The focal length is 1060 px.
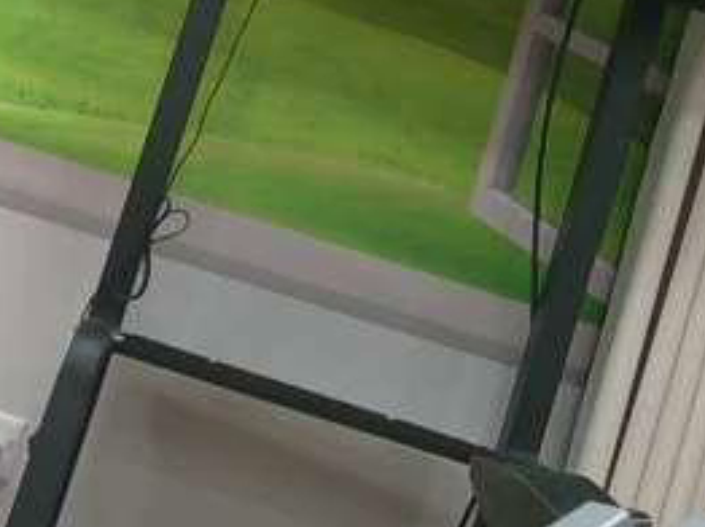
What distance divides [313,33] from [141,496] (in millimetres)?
653

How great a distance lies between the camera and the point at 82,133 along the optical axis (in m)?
1.352

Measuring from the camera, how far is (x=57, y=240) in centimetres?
134.1

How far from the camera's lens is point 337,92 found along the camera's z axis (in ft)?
4.649

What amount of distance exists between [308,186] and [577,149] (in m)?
0.366

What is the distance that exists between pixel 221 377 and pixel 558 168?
23.96 inches

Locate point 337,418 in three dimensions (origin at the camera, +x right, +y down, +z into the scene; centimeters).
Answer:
(-1.8, 15.8, 109.6)

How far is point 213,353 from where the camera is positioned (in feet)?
4.510

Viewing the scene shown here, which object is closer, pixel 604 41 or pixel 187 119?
pixel 187 119

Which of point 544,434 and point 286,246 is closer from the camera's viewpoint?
point 544,434

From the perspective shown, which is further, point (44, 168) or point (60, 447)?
point (44, 168)

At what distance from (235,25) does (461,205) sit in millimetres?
385

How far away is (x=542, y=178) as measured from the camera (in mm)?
1456

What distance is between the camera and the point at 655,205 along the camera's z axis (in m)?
1.363

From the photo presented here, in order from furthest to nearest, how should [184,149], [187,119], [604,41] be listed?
[604,41] > [184,149] > [187,119]

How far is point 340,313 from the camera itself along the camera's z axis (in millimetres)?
1407

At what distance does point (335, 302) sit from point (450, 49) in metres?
0.375

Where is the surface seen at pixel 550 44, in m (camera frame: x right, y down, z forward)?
(0.260, -0.297, 1.476)

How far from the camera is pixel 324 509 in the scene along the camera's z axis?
1394 millimetres

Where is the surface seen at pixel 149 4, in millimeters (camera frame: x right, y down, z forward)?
(-271, -348, 1374)

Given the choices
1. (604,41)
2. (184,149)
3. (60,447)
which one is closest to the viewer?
(60,447)

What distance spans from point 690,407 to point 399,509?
377mm

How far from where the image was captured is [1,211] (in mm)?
1329
